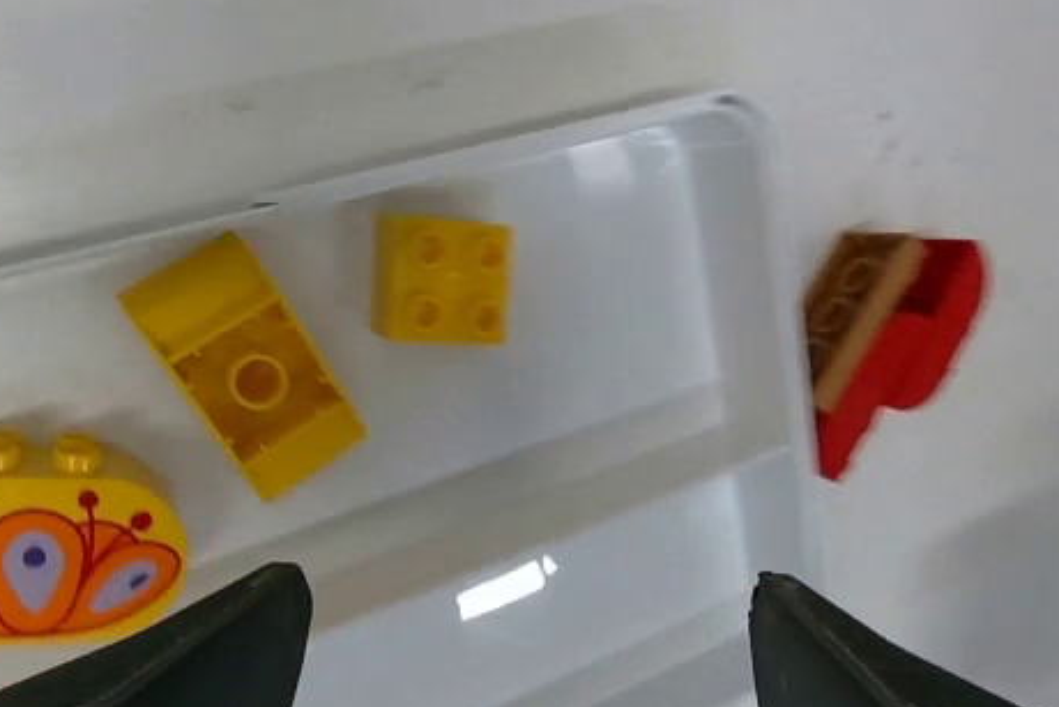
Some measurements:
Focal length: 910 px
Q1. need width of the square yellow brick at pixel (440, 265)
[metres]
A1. Approximately 0.034 m.

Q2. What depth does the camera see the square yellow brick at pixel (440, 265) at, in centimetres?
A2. Approximately 22.8 cm.

